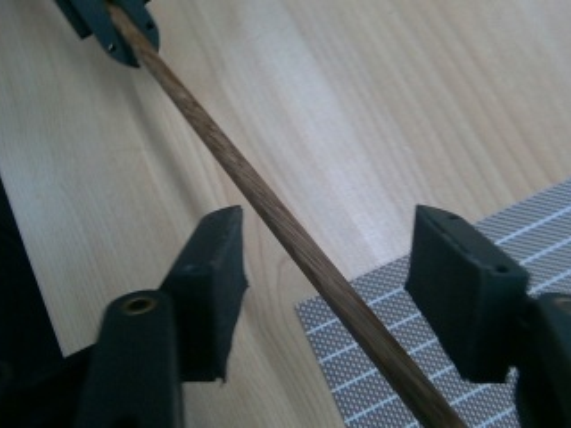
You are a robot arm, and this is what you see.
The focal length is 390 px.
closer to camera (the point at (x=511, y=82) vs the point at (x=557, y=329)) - the point at (x=557, y=329)
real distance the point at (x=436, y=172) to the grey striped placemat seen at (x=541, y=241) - 58mm
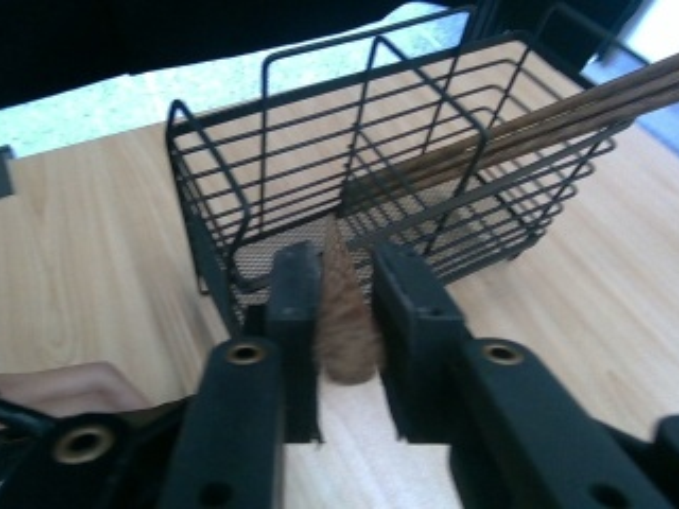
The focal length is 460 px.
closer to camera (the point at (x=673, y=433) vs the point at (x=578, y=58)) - the point at (x=673, y=433)
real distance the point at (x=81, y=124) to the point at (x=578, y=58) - 1351mm
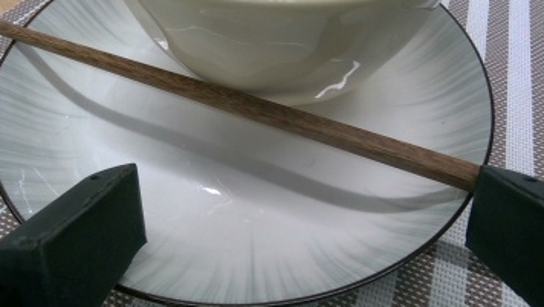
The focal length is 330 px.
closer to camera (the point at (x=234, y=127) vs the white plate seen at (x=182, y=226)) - the white plate seen at (x=182, y=226)
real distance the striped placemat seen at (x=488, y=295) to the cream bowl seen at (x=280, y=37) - 107mm
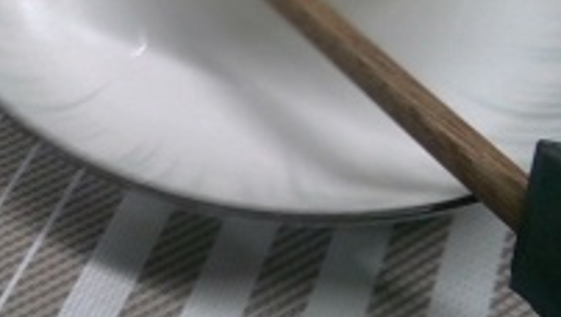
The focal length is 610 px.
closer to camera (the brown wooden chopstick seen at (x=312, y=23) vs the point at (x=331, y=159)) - the brown wooden chopstick seen at (x=312, y=23)
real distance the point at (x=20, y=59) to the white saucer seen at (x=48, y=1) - 25mm
